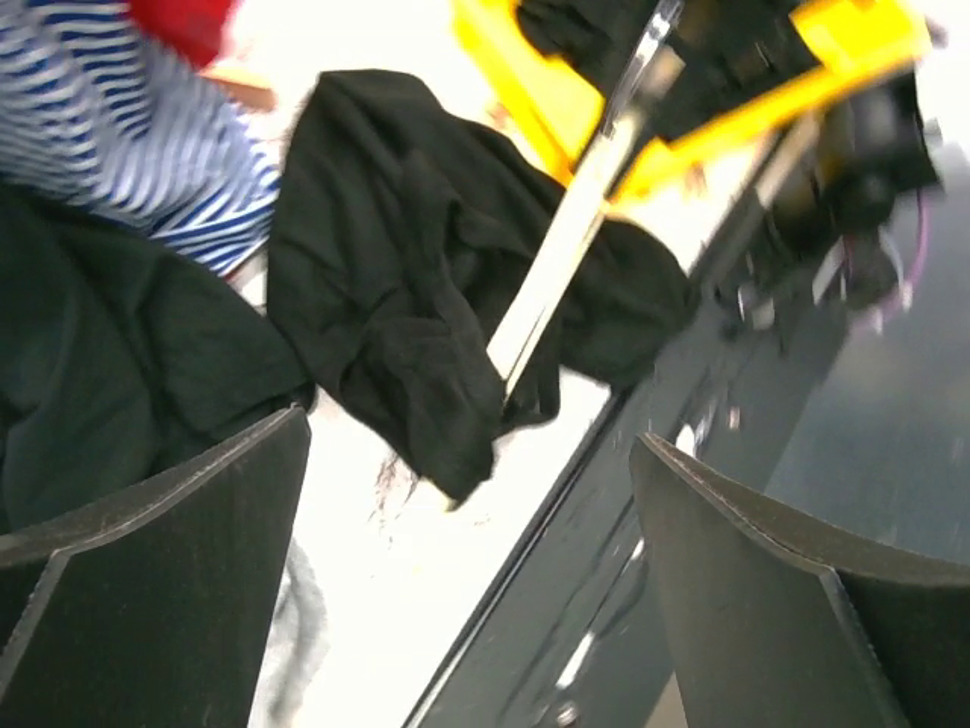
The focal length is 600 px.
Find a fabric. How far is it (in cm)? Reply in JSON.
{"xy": [413, 219], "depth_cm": 38.7}
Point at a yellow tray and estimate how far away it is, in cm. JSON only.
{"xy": [860, 38], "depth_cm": 55.2}
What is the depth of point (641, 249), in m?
0.464
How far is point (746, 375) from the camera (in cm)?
46.5
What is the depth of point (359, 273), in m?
0.392
